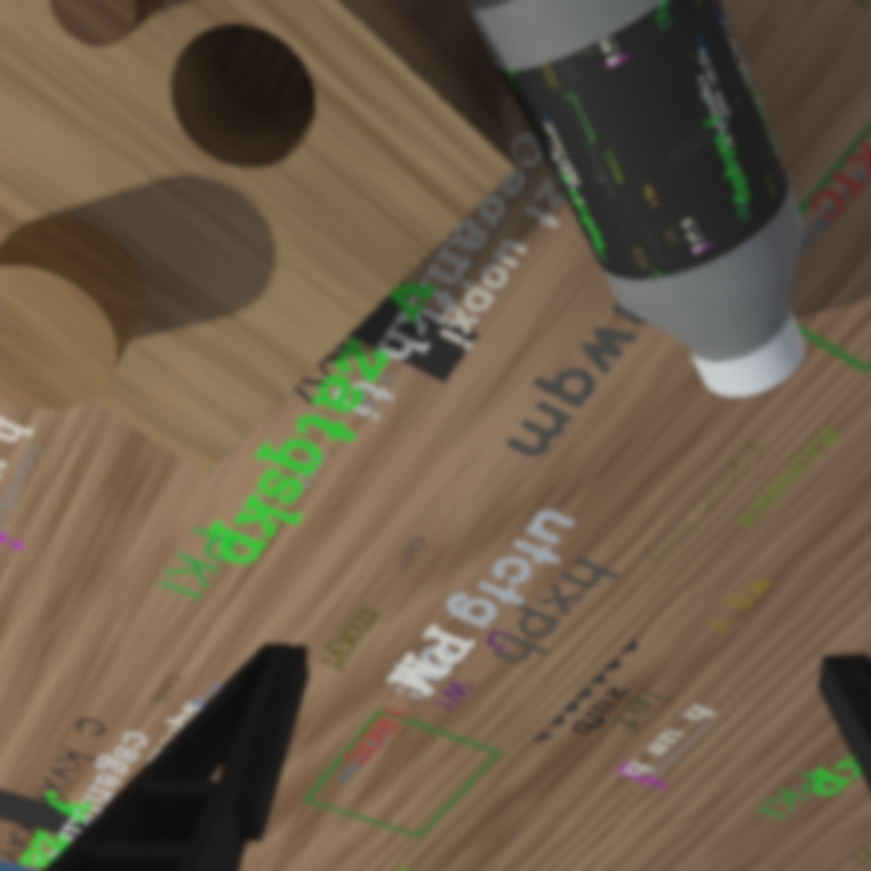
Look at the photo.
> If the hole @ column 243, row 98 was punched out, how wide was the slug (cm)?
3.1 cm
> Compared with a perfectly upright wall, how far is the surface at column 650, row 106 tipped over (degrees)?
89 degrees
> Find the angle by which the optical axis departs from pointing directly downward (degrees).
35 degrees
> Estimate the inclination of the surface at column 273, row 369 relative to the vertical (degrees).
90 degrees
